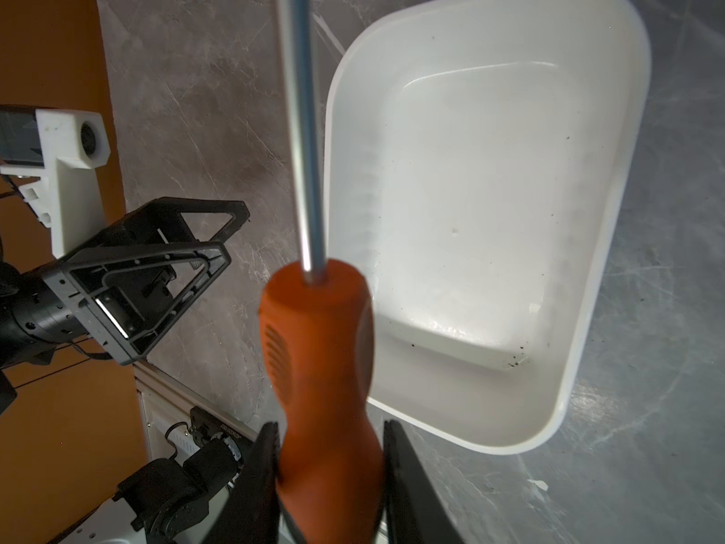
I'd like the distance from the camera to the surface at (213, 62). A rough figure will do. Tell me briefly.
The camera depth at the surface at (213, 62) is 0.34 metres.
Measure the surface at (213, 62) to the surface at (134, 441), straight line. A rough figure will do. Answer in a sentence.
The segment joining the surface at (213, 62) and the surface at (134, 441) has a length of 0.75 metres.
What's the distance from my viewpoint to the surface at (65, 410)? A rough figure will do. Answer in a sentence.
The surface at (65, 410) has a depth from the camera of 0.54 metres.
